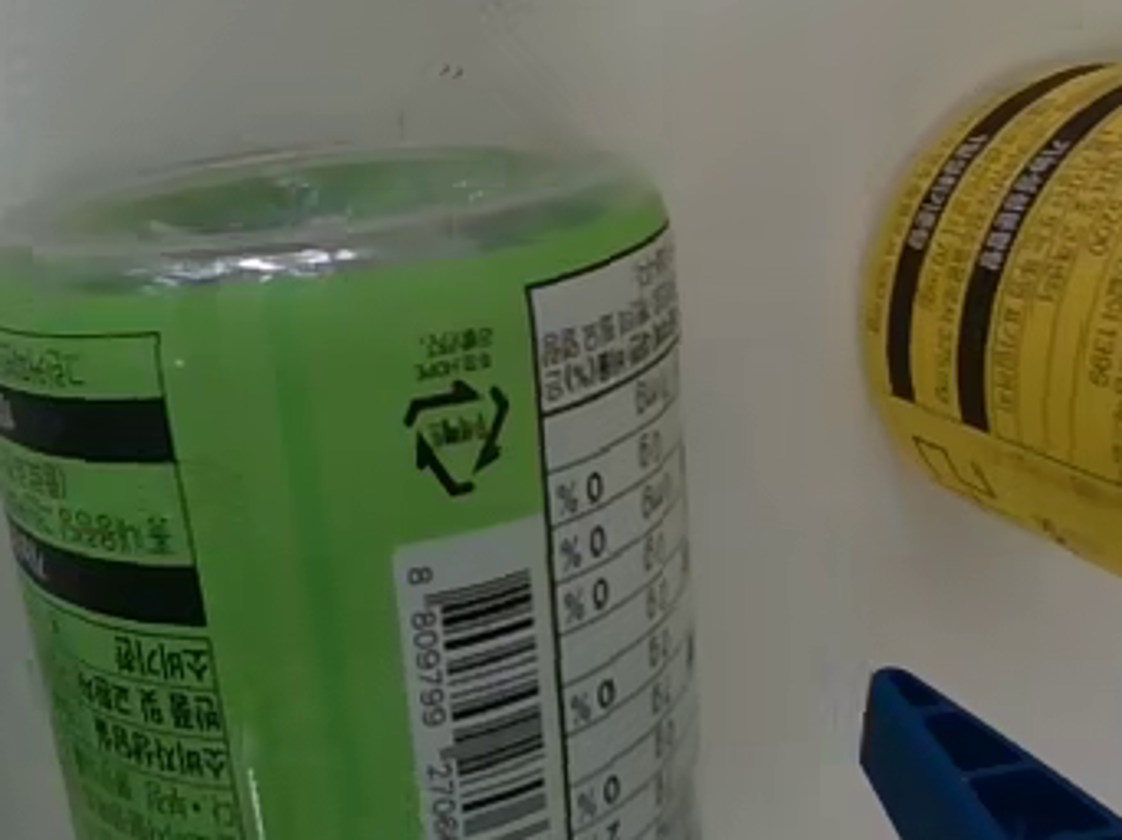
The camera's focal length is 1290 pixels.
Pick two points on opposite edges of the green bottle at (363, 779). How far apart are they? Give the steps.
Real span ≈ 5.8 cm
Opposite edges: (68, 792), (697, 765)
Span in the image = sqrt((697 - 68)^2 + (792 - 765)^2) = 630 px
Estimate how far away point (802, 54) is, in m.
0.167
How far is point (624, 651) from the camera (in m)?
0.107
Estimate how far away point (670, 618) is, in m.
0.113
